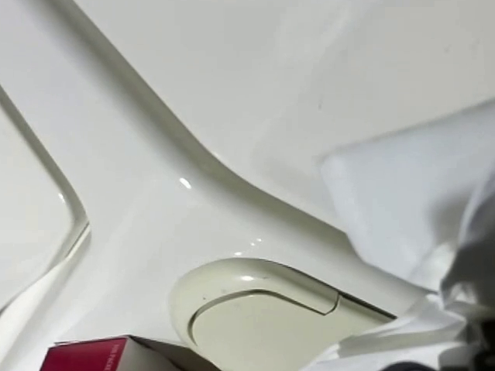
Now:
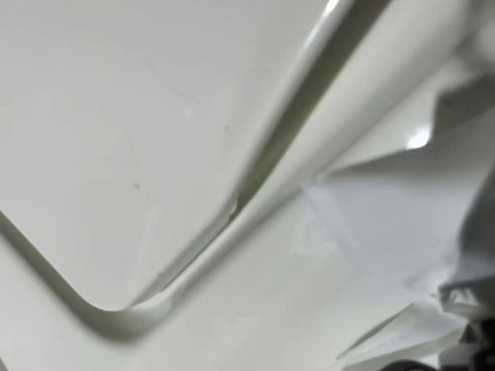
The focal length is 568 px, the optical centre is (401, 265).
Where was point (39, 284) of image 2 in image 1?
out of view
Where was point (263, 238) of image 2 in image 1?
out of view
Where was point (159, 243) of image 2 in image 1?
out of view
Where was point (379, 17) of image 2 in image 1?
out of view
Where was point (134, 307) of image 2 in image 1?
out of view
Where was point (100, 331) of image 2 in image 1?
out of view
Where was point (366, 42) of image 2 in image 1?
out of view
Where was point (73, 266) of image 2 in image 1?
out of view
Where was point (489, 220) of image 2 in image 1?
moved
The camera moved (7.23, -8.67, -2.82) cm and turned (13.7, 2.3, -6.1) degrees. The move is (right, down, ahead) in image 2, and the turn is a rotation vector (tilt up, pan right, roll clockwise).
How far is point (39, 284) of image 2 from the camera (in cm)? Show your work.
In image 1: out of view, so can't triangulate
Estimated depth ≈ 23.6 cm
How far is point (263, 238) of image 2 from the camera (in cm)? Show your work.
In image 1: out of view, so can't triangulate
Estimated depth ≈ 17.8 cm
